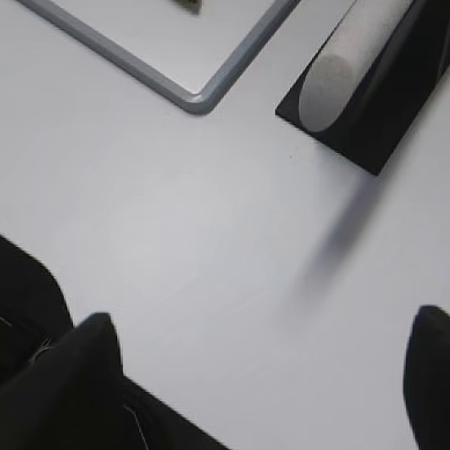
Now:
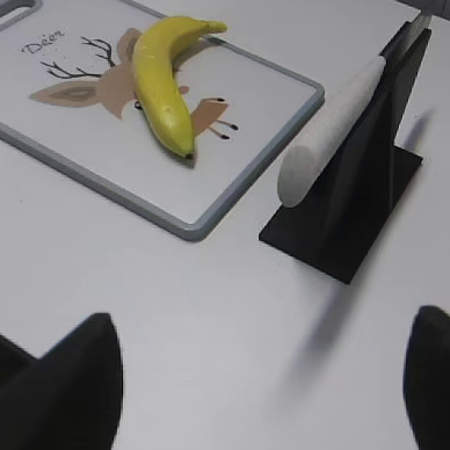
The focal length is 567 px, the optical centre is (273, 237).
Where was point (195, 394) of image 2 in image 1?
[200, 301]
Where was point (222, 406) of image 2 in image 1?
[228, 315]
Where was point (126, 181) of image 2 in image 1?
[117, 31]
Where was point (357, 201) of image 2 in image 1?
[398, 69]
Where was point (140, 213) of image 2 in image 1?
[135, 77]
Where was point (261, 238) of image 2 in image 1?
[278, 112]
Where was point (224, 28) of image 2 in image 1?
out of view
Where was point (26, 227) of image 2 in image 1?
[1, 91]
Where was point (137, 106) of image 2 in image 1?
out of view
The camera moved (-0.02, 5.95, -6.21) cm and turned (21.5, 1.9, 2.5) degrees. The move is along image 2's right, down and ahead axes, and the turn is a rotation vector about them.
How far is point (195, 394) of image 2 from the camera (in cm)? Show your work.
Match in image 1: (200, 301)
Lens distortion: small
With the camera's turn undone = (200, 301) rotated by (-21.5, -1.9, -2.5) degrees = (178, 543)
Disparity in y = 543 − 394 = 149 px
Pixels from centre = 543 − 237 = 306 px
Depth = (focal length × move down − pixels from centre × move ahead) ÷ disparity = (567 × 5.95 − 306 × (-6.21)) ÷ 149 = (3373.65 − (-1900.26)) ÷ 149 = 5273.91 ÷ 149 = 35.4 cm
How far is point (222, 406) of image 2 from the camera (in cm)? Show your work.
Match in image 1: (228, 315)
Lens distortion: small
With the camera's turn undone = (228, 315) rotated by (-21.5, -1.9, -2.5) degrees = (210, 559)
Disparity in y = 559 − 406 = 153 px
Pixels from centre = 559 − 237 = 322 px
Depth = (focal length × move down − pixels from centre × move ahead) ÷ disparity = (567 × 5.95 − 322 × (-6.21)) ÷ 153 = (3373.65 − (-1999.62)) ÷ 153 = 5373.27 ÷ 153 = 35.1 cm
